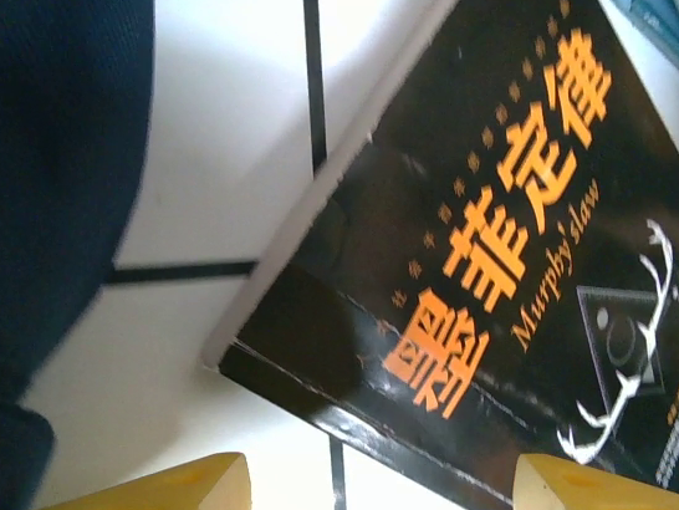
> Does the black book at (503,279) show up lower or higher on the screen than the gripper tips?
In the camera image, the black book at (503,279) appears higher than the gripper tips.
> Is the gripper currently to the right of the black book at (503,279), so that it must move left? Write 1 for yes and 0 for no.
0
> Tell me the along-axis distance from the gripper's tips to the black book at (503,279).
5.4 centimeters from the fingertips.
